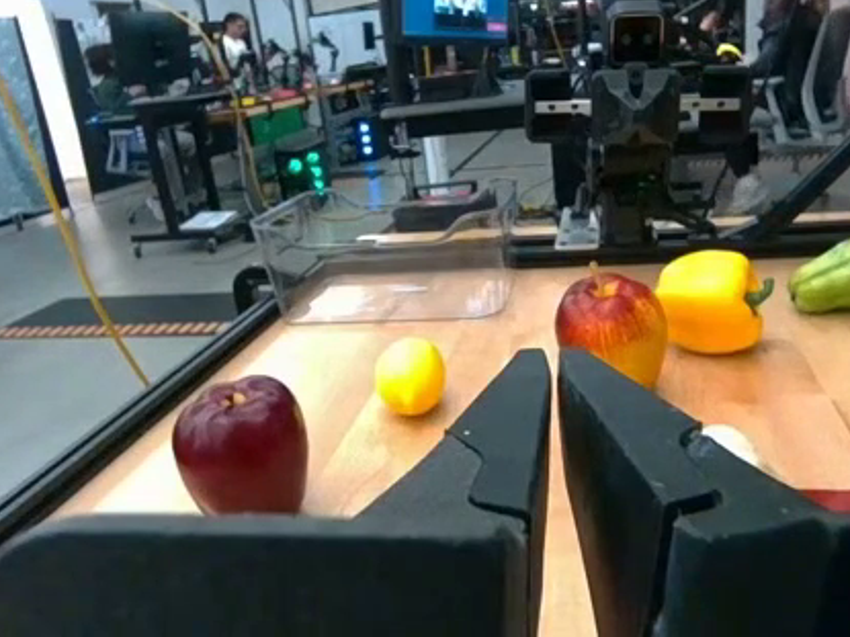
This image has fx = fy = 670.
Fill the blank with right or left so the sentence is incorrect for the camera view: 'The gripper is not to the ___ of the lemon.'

right

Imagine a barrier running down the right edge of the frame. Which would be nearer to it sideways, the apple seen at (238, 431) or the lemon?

the lemon

